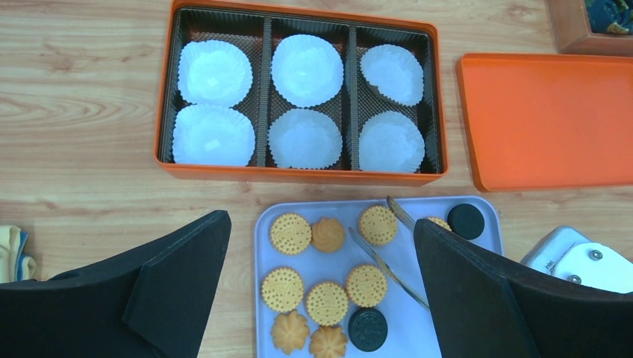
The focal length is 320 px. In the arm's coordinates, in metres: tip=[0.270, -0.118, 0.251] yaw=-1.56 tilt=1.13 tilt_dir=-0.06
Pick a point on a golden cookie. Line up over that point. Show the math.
Golden cookie: pixel (282, 286)
Spot straight below the gripper: (292, 247)
Error right in the picture ≈ -0.008 m
Error up in the picture ≈ -0.043 m
Picture right, in the arm's axes = (cos(yaw), sin(yaw)) = (cos(-1.56), sin(-1.56)) = (0.011, -1.000)
Picture up, in the arm's axes = (-sin(yaw), cos(yaw)) = (1.000, 0.011)
Move = error right * picture right + error up * picture up = -0.008 * (0.011, -1.000) + (-0.043) * (1.000, 0.011) = (-0.043, 0.008) m
New position = tip + move = (0.270, -0.118) + (-0.043, 0.008) = (0.227, -0.110) m
Distance to move = sqrt((-0.043)^2 + 0.008^2) = 0.044 m
Lined up before moving (within 0.02 m)? 0.044 >= 0.02, so no
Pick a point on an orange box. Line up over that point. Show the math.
Orange box: pixel (254, 25)
Spot straight below the gripper: (292, 247)
Error right in the picture ≈ -0.060 m
Error up in the picture ≈ 0.263 m
Picture right, in the arm's axes = (cos(yaw), sin(yaw)) = (cos(-1.56), sin(-1.56)) = (0.011, -1.000)
Picture up, in the arm's axes = (-sin(yaw), cos(yaw)) = (1.000, 0.011)
Move = error right * picture right + error up * picture up = -0.060 * (0.011, -1.000) + 0.263 * (1.000, 0.011) = (0.262, 0.063) m
New position = tip + move = (0.270, -0.118) + (0.262, 0.063) = (0.532, -0.055) m
Distance to move = sqrt(0.262^2 + 0.063^2) = 0.269 m
Lined up before moving (within 0.02 m)? 0.269 >= 0.02, so no
